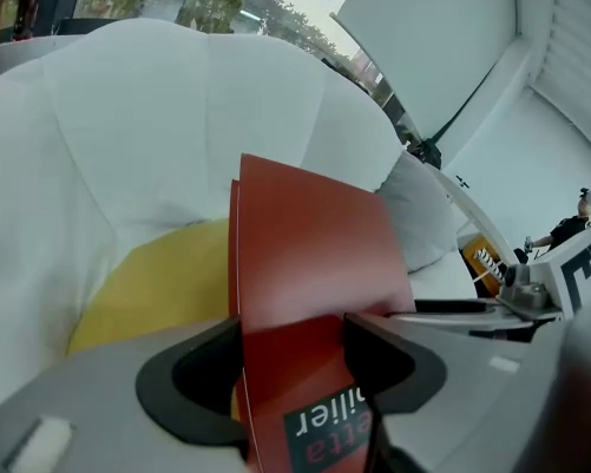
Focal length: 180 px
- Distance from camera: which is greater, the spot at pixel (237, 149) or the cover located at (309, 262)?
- the spot at pixel (237, 149)
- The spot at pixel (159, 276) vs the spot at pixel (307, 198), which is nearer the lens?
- the spot at pixel (307, 198)
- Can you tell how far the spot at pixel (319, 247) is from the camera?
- 10.7cm
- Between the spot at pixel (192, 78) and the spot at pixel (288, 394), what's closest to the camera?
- the spot at pixel (288, 394)
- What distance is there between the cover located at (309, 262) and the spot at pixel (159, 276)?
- 15.2cm
